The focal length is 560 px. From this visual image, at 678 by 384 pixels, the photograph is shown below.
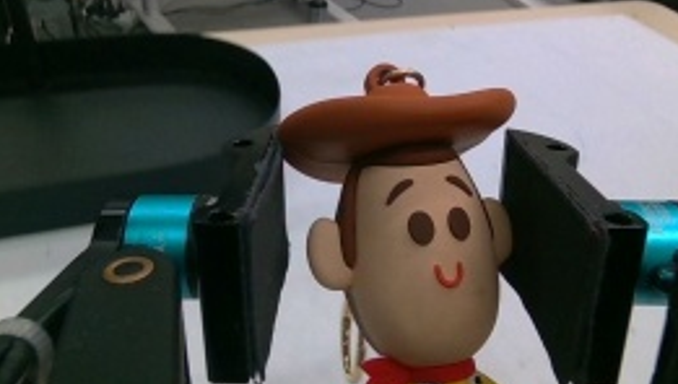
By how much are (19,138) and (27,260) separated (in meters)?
0.106

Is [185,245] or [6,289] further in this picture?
[6,289]

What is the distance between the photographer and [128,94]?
1.224 ft

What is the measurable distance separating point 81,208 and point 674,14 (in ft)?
2.105

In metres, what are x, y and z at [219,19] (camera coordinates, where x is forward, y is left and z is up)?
(1.973, 0.428, 0.620)

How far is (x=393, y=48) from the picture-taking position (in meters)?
0.454

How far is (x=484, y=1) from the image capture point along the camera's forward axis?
2295 mm

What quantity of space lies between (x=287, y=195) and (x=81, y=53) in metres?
0.185

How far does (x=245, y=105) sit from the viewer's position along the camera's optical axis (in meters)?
0.368

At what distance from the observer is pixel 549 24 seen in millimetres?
516

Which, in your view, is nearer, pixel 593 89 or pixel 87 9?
pixel 593 89

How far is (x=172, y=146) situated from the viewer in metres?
0.334

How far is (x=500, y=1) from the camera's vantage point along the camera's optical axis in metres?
2.302

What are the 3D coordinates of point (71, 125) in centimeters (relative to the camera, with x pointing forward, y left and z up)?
(34.5, 16.6, 4.1)

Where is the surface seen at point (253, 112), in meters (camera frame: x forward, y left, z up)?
(0.361, 0.055, 0.051)

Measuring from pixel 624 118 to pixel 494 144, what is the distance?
0.365 ft

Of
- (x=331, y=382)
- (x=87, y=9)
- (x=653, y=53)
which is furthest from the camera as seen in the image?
(x=87, y=9)

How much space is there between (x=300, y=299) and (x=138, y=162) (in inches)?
5.28

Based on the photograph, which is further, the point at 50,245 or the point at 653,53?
the point at 653,53

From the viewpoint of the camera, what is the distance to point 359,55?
0.440 m

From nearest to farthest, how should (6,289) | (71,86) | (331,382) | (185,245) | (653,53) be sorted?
(185,245) < (331,382) < (6,289) < (71,86) < (653,53)

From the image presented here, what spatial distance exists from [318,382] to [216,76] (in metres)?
0.236

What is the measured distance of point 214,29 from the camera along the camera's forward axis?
190.7 cm
